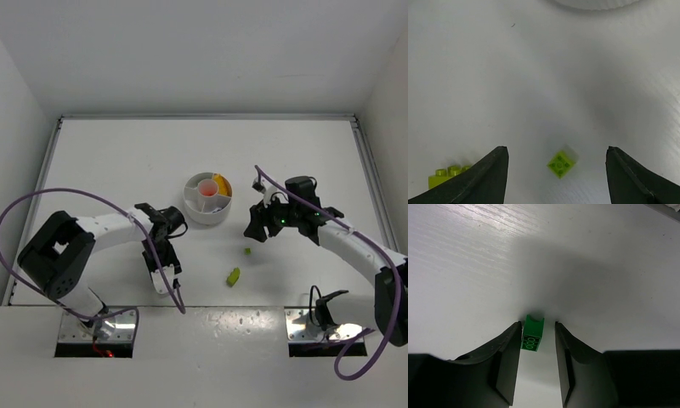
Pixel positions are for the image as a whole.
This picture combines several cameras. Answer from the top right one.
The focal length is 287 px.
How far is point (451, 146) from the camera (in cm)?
27.4
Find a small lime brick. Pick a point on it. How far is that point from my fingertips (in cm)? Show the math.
Where the fingertips would meet: at (556, 153), depth ≈ 14.9 cm
Small lime brick: at (561, 164), depth ≈ 23.1 cm
Forward = object depth - fingertip depth = 23.1 - 14.9 = 8.2 cm
Right of the fingertips ≈ 0.2 cm
Down from the fingertips ≈ 2.1 cm
Total distance = sqrt(forward^2 + right^2 + down^2) = sqrt(8.2^2 + 0.2^2 + 2.1^2) = 8.5 cm
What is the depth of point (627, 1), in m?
0.195
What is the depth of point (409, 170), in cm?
28.9
